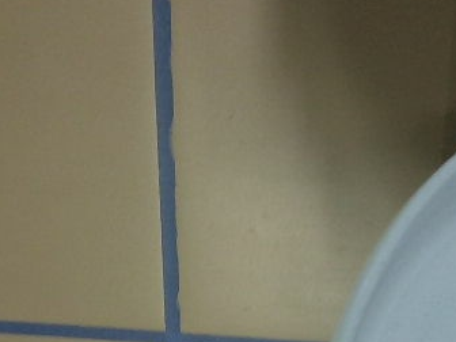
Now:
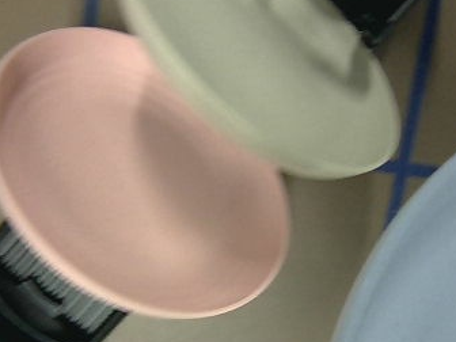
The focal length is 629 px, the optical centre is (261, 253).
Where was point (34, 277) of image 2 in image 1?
out of view
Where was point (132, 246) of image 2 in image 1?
out of view
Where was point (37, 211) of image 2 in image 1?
out of view
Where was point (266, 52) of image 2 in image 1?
out of view
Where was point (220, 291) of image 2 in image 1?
out of view
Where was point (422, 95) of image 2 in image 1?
out of view
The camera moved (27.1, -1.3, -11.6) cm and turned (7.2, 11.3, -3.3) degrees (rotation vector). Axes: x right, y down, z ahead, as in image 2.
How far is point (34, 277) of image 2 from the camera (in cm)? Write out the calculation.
Same point in image 1: out of view, so can't triangulate
Depth: about 43.7 cm
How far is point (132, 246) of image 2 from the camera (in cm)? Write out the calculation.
Same point in image 1: out of view, so can't triangulate
Depth: about 36.2 cm
